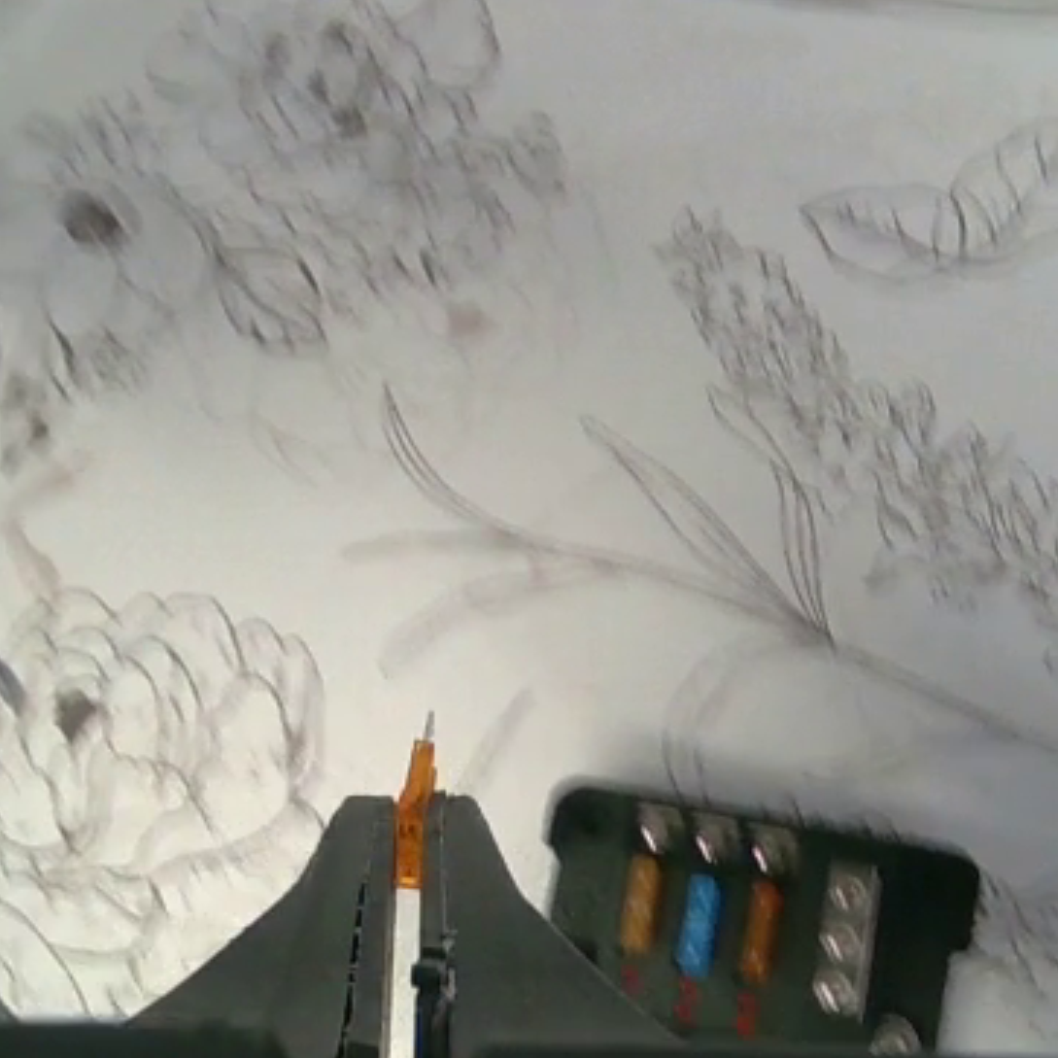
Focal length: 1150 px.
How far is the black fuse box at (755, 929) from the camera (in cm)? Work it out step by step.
Physical span ≈ 8.4 cm
Opposite edges: (555, 900), (948, 957)
Apparent span = √((948 - 555)² + (957 - 900)²) = 397 px
Distance from the camera = focal length × physical span / apparent span = 1150 × 8.4 / 397 = 24.3 cm
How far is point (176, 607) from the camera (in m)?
0.323
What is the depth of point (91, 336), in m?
0.346
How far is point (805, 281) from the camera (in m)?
0.287
